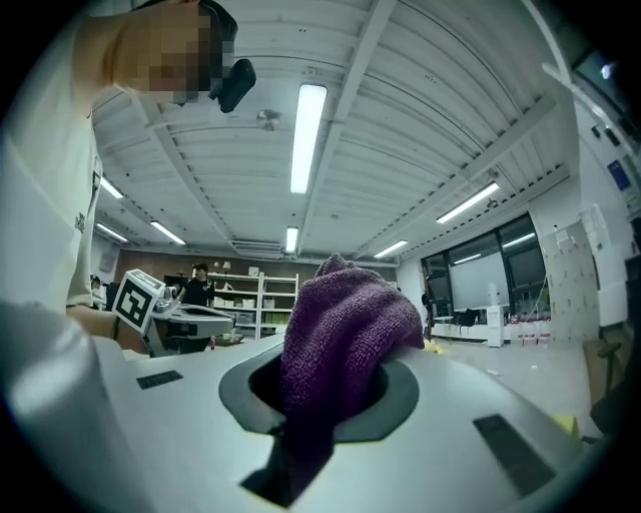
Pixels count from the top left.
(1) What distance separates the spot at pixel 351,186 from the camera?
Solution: 216 cm
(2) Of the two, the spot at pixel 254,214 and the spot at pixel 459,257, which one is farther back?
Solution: the spot at pixel 459,257
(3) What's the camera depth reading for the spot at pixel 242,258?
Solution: 451 cm
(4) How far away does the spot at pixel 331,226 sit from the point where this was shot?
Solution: 341 cm
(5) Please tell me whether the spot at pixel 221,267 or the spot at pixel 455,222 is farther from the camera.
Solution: the spot at pixel 221,267
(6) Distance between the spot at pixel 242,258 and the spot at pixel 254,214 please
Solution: 220 cm
